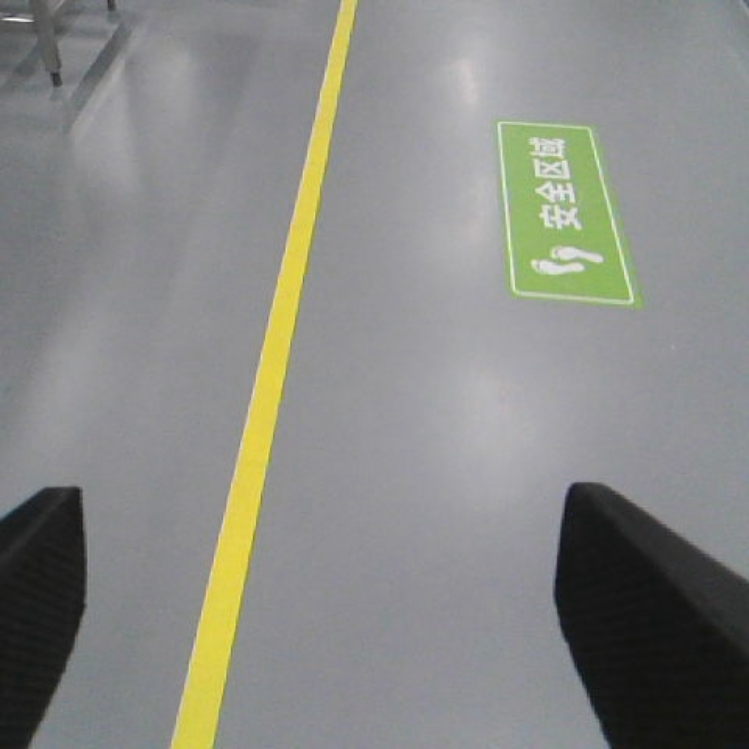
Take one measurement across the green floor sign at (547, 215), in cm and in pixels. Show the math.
Physical size ≈ 28.0 cm
Edges: (506, 219), (613, 210)
Size in pixels = √((613 - 506)² + (219 - 210)²) = 107 px
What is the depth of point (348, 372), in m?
1.534
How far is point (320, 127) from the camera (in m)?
2.207
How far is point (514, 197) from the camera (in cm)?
198.6
